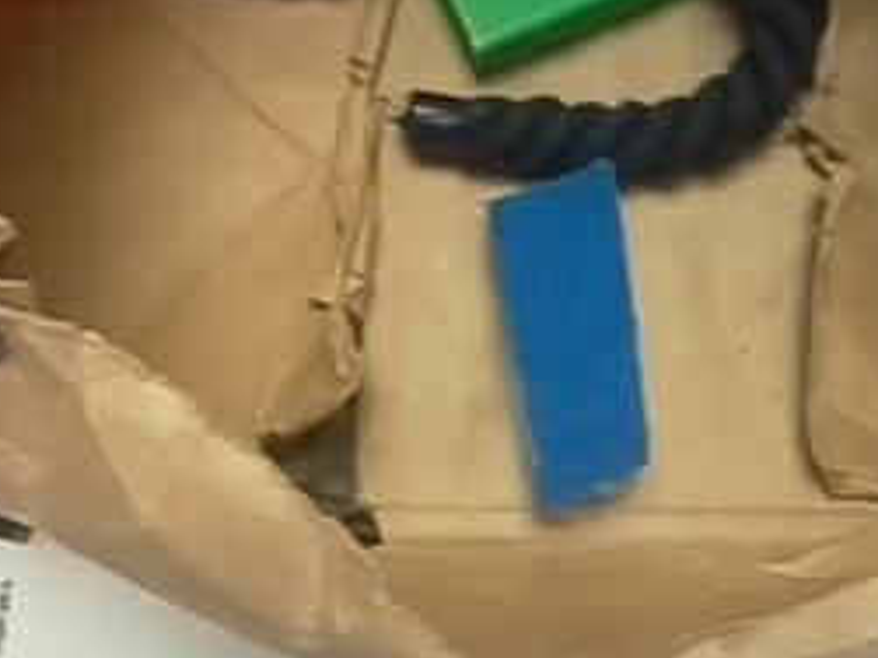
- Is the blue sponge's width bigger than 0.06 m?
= no
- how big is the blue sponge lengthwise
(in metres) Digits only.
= 0.069
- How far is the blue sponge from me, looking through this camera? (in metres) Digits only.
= 0.250
